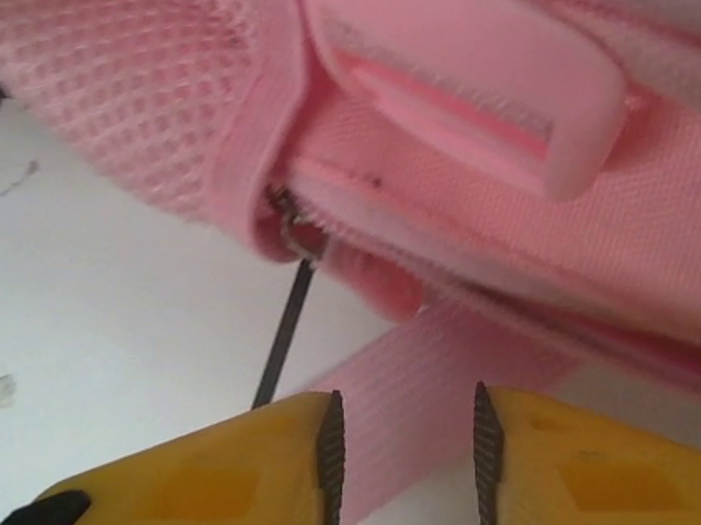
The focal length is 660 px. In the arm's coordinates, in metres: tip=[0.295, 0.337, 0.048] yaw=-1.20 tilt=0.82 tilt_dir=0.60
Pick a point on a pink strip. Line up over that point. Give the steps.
Pink strip: pixel (407, 384)
Spot straight below the gripper: (451, 419)
Gap right in the picture ≈ -0.008 m
Gap up in the picture ≈ 0.006 m
Picture right, in the arm's axes = (cos(yaw), sin(yaw)) = (cos(-1.20), sin(-1.20)) = (0.362, -0.932)
Picture up, in the arm's axes = (-sin(yaw), cos(yaw)) = (0.932, 0.362)
Move = gap right × picture right + gap up × picture up = -0.008 × (0.362, -0.932) + 0.006 × (0.932, 0.362) = (0.003, 0.010) m
Goal = tip + move = (0.295, 0.337) + (0.003, 0.010) = (0.298, 0.347) m
Distance to move = √(0.003² + 0.010²) = 0.010 m
Already lined up (within 0.02 m)? 0.010 < 0.02, so yes
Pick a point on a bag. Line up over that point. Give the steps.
Bag: pixel (552, 55)
Spot straight below the gripper: (451, 419)
Gap right in the picture ≈ 0.025 m
Gap up in the picture ≈ 0.036 m
Picture right, in the arm's axes = (cos(yaw), sin(yaw)) = (cos(-1.20), sin(-1.20)) = (0.362, -0.932)
Picture up, in the arm's axes = (-sin(yaw), cos(yaw)) = (0.932, 0.362)
Move = gap right × picture right + gap up × picture up = 0.025 × (0.362, -0.932) + 0.036 × (0.932, 0.362) = (0.043, -0.010) m
Goal = tip + move = (0.295, 0.337) + (0.043, -0.010) = (0.338, 0.327) m
Distance to move = √(0.043² + (-0.010)²) = 0.044 m
Already lined up (within 0.02 m)? 0.044 ≥ 0.02, so no
